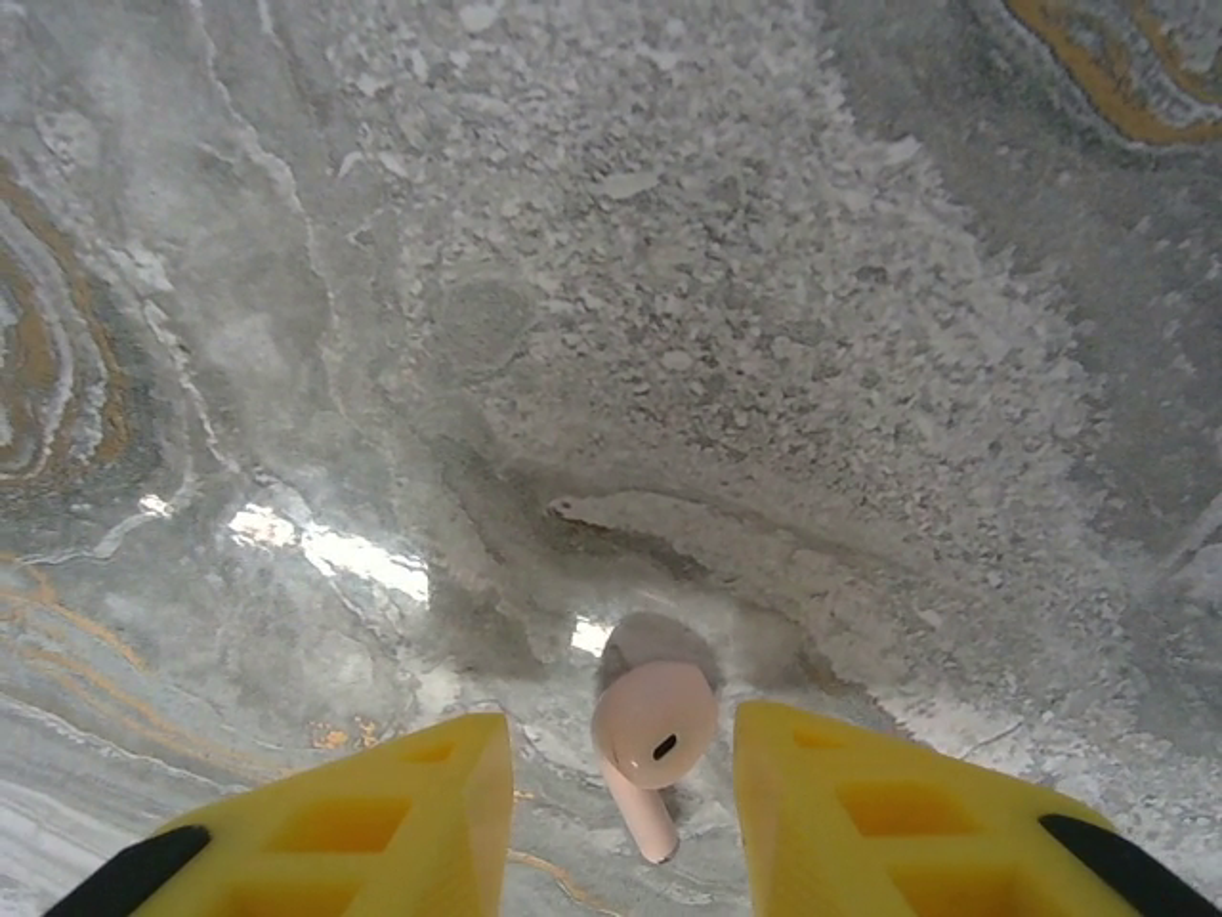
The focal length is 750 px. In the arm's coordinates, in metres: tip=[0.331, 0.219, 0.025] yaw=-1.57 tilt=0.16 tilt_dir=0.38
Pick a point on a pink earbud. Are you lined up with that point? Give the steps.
Pink earbud: at (655, 717)
Where the gripper would land: (622, 727)
Gap right in the picture ≈ 0.004 m
Gap up in the picture ≈ 0.001 m
Picture right, in the arm's axes = (cos(yaw), sin(yaw)) = (cos(-1.57), sin(-1.57)) = (0.001, -1.000)
Picture up, in the arm's axes = (-sin(yaw), cos(yaw)) = (1.000, 0.001)
Move = gap right × picture right + gap up × picture up = 0.004 × (0.001, -1.000) + 0.001 × (1.000, 0.001) = (0.001, -0.004) m
Target = tip + move = (0.331, 0.219) + (0.001, -0.004) = (0.332, 0.215) m
Distance to move = √(0.001² + (-0.004)²) = 0.004 m
Lined up (within 0.02 m)? 0.004 < 0.02, so yes
